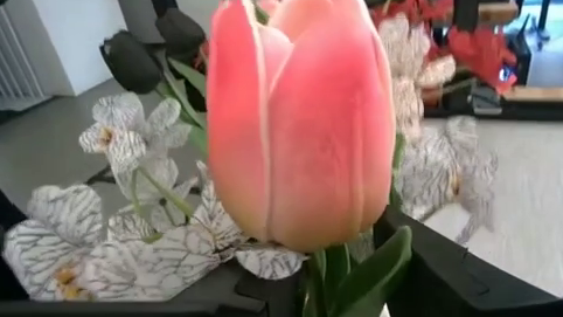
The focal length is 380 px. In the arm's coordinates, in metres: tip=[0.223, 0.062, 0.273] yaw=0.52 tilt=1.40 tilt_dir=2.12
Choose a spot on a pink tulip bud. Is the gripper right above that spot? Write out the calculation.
Pink tulip bud: pixel (300, 110)
Spot straight below the gripper: (348, 225)
Gap right in the image ≈ -0.008 m
Gap up in the image ≈ -0.016 m, after correcting for the viewing angle (in raw pixels, the point is above the landing spot)
Image right, in the arm's axes = (cos(yaw), sin(yaw)) = (cos(0.52), sin(0.52)) = (0.868, 0.497)
Image up, in the arm's axes = (-sin(yaw), cos(yaw)) = (-0.497, 0.868)
Move = gap right * image right + gap up * image up = -0.008 * (0.868, 0.497) + (-0.016) * (-0.497, 0.868) = (0.001, -0.018) m
Goal = tip + move = (0.223, 0.062) + (0.001, -0.018) = (0.224, 0.044) m
Length of the move = sqrt(0.001^2 + (-0.018)^2) = 0.018 m
Lined up (within 0.02 m)? 0.018 < 0.02, so yes
